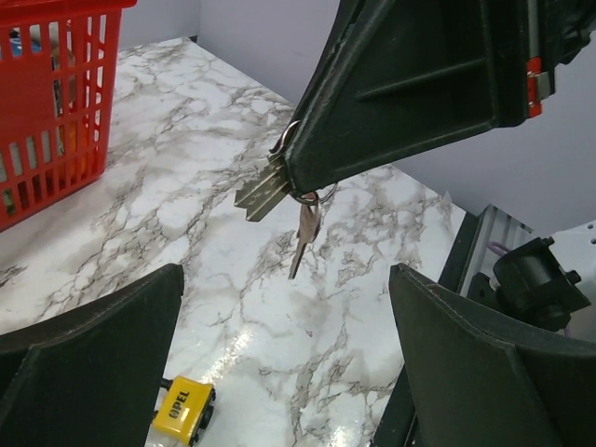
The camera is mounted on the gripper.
> If a level laser beam moves downward across the image from its top, which of the key seen at (261, 194) or the small yellow-and-black padlock seen at (182, 408) does it cross first?
The key
> Which way, right or left, would I slide the gripper in a photo edit to move it away from the small yellow-and-black padlock seen at (182, 408)?
Right
> Making a collage where they overlap and the real depth order is kept, which of the small yellow-and-black padlock seen at (182, 408) or the key seen at (261, 194) goes behind?
The small yellow-and-black padlock
